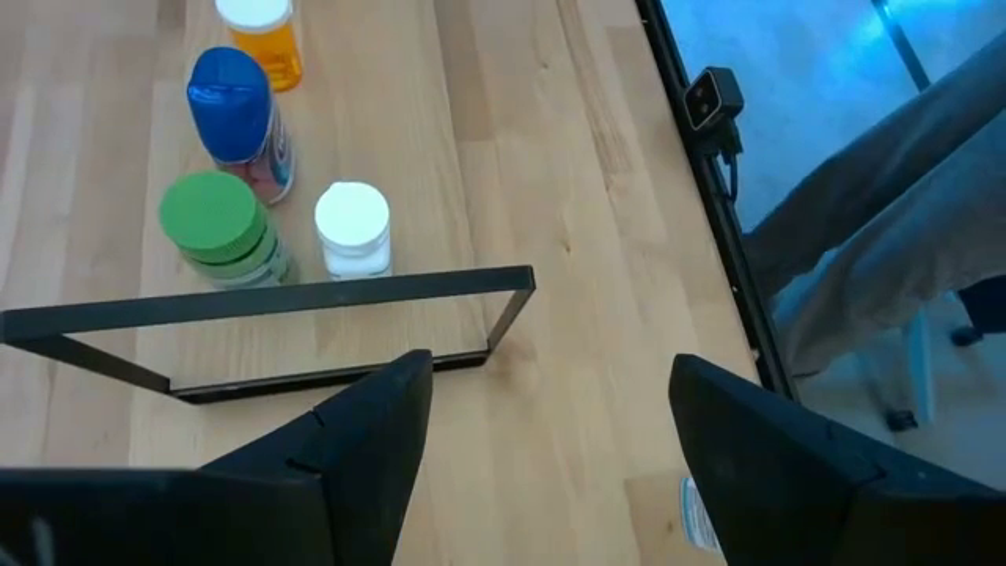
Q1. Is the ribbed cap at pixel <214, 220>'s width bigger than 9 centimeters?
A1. no

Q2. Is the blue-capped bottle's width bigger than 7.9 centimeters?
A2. no

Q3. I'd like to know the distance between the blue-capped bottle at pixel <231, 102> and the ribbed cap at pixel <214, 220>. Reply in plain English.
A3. distance from the blue-capped bottle at pixel <231, 102> to the ribbed cap at pixel <214, 220> is roughly 7.4 centimeters

